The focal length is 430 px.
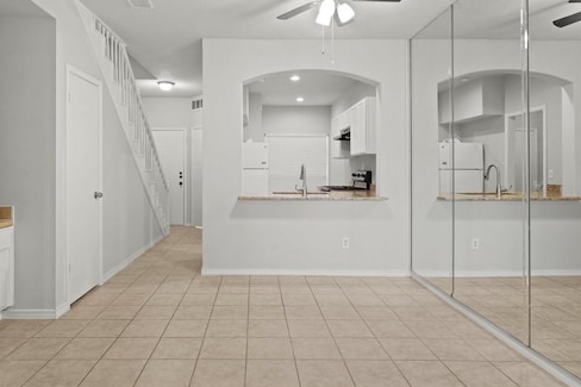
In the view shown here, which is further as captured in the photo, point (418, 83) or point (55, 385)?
point (418, 83)

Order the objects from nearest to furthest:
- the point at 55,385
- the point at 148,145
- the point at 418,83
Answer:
the point at 55,385
the point at 418,83
the point at 148,145

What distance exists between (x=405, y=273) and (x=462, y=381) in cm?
254

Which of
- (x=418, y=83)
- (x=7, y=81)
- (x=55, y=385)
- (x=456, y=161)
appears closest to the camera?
(x=55, y=385)

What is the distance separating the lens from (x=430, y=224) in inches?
184

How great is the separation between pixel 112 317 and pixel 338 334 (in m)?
1.88

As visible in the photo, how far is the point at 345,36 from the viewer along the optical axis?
484cm

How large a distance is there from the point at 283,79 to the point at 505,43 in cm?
461

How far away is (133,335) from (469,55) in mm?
3559

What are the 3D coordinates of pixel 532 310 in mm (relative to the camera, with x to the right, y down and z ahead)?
(1582, 761, 2981)

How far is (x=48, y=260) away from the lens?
3.37 m

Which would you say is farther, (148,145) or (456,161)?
(148,145)

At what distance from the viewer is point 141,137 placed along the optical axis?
232 inches

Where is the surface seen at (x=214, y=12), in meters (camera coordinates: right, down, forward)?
(-0.73, -1.76, 4.01)

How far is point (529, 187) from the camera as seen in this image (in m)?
2.95

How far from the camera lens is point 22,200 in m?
3.30

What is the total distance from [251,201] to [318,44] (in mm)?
2000

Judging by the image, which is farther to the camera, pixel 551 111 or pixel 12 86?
pixel 12 86

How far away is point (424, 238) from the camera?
481 centimetres

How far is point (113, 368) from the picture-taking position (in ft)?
8.60

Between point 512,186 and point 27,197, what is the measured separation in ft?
12.2

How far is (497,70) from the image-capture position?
3.27 meters

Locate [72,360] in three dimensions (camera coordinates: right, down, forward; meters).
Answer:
(-1.42, 1.08, 2.72)
